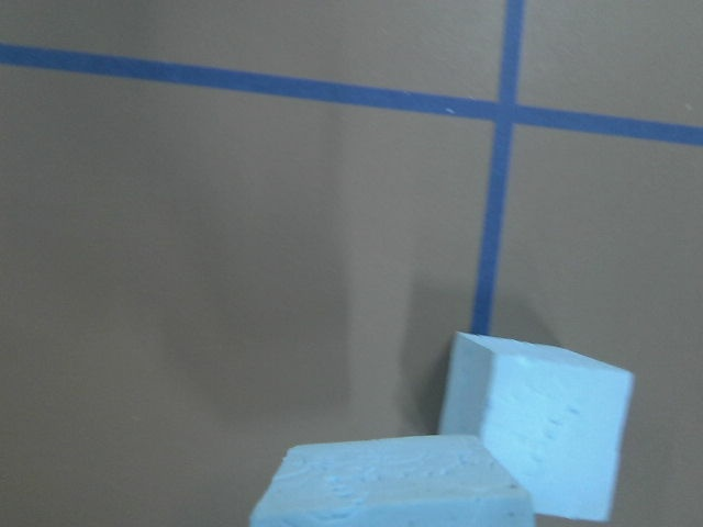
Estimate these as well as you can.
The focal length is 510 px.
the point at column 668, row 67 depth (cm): 27
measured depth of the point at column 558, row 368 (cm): 20
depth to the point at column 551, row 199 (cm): 27
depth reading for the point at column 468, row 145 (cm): 26
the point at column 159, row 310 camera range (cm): 25
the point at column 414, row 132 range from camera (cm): 26
